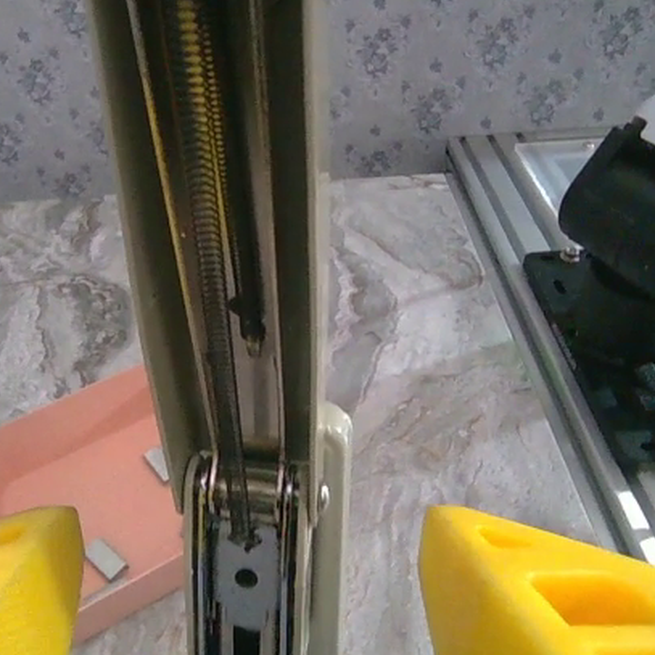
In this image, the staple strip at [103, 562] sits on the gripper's left.
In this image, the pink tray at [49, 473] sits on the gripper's left.
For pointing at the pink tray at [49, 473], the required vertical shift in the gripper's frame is down.
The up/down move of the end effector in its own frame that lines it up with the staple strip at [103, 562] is 205 mm down.
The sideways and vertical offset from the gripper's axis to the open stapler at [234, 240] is 2 mm to the left and 45 mm up.
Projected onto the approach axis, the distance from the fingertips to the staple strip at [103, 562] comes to 182 mm.
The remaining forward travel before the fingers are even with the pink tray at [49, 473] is 243 mm.
